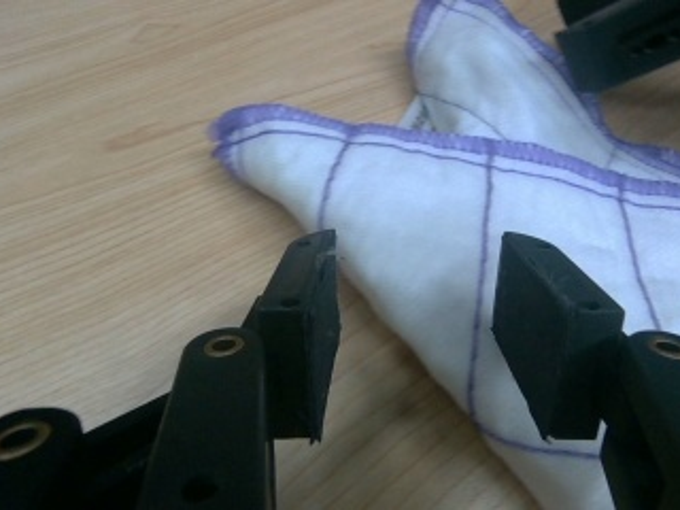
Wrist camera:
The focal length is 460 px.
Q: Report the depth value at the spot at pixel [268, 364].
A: 74 millimetres from the camera.
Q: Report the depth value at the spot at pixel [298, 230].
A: 157 millimetres from the camera.
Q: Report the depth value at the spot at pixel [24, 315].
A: 142 millimetres from the camera.
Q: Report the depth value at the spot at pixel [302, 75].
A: 197 millimetres from the camera.
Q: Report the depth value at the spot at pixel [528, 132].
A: 152 millimetres from the camera.
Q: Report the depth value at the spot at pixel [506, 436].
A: 102 millimetres from the camera.
